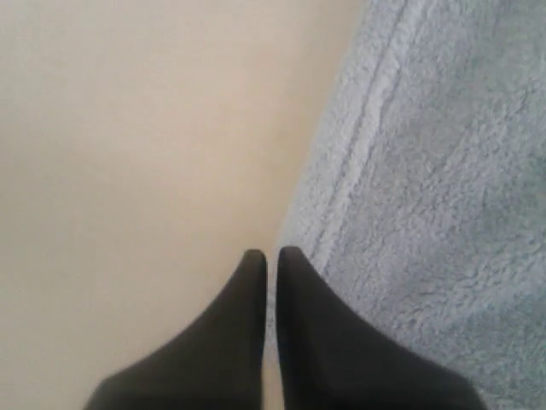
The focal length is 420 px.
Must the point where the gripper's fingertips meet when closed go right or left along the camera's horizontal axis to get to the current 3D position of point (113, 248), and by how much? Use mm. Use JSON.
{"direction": "left", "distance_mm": 85}

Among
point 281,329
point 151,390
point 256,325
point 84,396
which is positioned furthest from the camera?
point 84,396

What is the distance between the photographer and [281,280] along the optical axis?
0.335ft

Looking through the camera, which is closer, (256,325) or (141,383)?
(141,383)

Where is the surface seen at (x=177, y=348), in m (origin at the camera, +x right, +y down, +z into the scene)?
(-0.015, 0.025, 0.067)

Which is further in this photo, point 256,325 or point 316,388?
point 256,325

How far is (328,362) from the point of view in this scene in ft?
0.20

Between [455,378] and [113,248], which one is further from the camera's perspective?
[113,248]

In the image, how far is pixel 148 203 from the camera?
0.22m

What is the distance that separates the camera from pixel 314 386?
0.06 metres

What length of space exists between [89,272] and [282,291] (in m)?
0.17

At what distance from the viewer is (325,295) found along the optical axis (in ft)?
0.29

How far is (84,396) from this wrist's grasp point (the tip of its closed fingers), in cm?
16.5

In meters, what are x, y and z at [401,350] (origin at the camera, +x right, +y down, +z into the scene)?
(0.021, 0.026, 0.068)

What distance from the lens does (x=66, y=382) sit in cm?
23.0

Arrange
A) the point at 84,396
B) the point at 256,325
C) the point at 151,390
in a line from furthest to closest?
the point at 84,396
the point at 256,325
the point at 151,390

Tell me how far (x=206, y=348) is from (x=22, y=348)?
0.779 feet

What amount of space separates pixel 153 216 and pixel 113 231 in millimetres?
28

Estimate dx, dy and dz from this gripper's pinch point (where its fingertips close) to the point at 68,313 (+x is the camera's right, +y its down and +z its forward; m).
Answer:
(-0.114, 0.039, 0.115)

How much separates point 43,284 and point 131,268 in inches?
2.65

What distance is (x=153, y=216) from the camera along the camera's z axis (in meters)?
0.21

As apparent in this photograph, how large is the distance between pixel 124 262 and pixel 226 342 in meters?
0.17

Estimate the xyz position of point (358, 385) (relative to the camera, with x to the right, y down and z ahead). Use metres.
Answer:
(0.011, 0.025, 0.054)

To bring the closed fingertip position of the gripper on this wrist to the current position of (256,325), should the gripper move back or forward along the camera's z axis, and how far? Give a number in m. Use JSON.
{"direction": "back", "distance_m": 0.044}

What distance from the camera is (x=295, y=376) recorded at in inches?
3.20

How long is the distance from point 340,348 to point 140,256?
16.9 cm

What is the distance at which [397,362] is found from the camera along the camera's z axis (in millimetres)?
62
